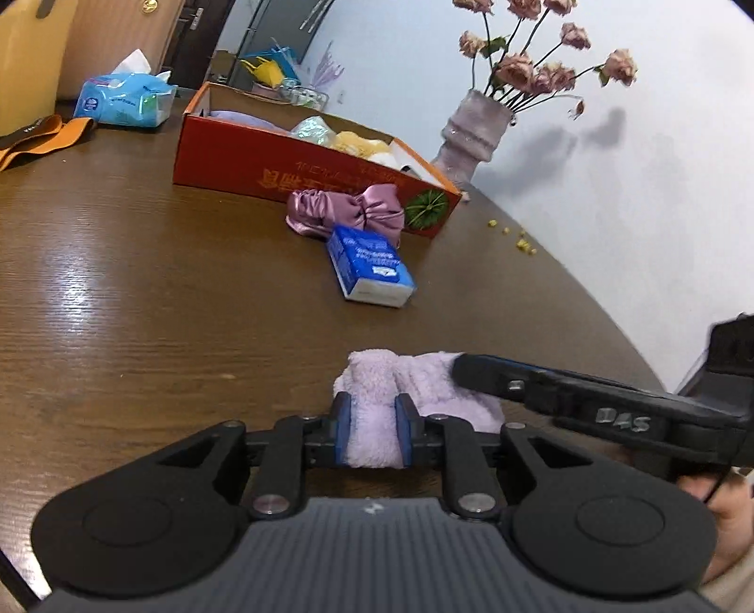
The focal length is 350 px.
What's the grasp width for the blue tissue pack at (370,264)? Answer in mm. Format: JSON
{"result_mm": 63}
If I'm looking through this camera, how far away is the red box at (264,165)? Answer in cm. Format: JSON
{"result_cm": 29.7}
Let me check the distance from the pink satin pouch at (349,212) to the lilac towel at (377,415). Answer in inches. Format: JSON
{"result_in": 8.3}
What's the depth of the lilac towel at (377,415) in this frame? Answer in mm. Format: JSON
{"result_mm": 140}
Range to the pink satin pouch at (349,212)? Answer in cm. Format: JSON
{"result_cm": 30.2}
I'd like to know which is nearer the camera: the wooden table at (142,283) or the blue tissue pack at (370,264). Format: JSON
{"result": "wooden table"}
